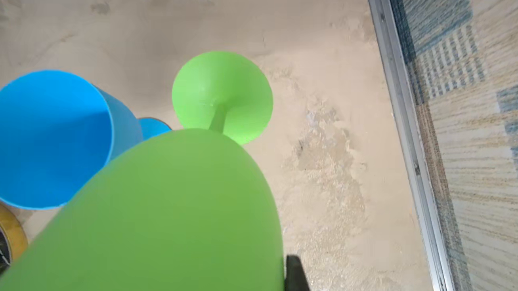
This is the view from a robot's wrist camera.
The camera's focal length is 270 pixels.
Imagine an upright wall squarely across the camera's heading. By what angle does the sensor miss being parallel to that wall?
About 86 degrees
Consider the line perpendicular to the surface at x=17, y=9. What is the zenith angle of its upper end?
About 0 degrees
